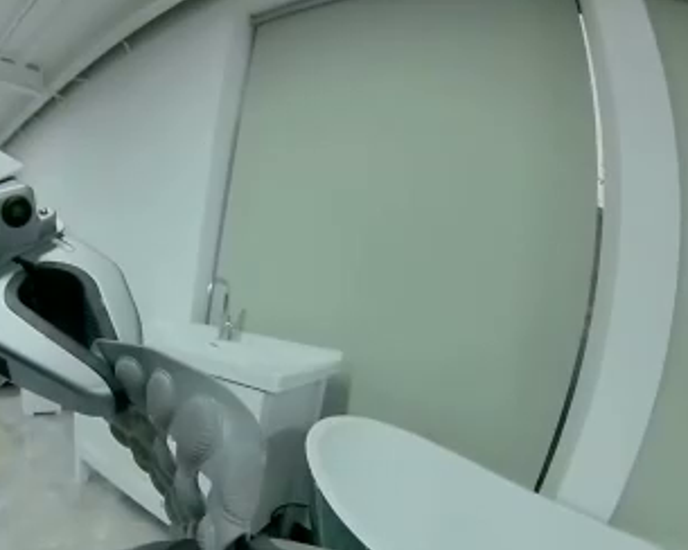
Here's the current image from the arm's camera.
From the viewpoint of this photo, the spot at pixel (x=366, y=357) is 132 centimeters away.
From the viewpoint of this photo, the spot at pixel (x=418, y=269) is 131 centimeters away.
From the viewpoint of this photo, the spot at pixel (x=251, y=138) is 165 centimeters away.
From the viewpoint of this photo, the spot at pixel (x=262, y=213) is 156 centimeters away.
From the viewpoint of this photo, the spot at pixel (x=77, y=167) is 203 centimeters away.
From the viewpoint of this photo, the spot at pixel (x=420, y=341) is 127 centimeters away.
